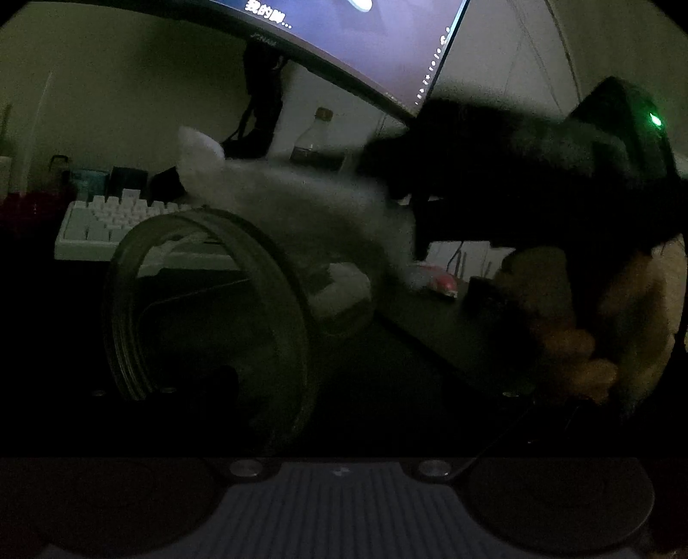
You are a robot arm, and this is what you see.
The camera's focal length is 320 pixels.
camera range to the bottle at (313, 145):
49.2 centimetres.
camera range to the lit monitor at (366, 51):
33.7 centimetres.
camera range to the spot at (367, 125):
69.5 centimetres.
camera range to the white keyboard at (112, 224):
24.6 centimetres.
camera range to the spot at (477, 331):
40.0 centimetres.
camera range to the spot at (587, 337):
10.7 centimetres.
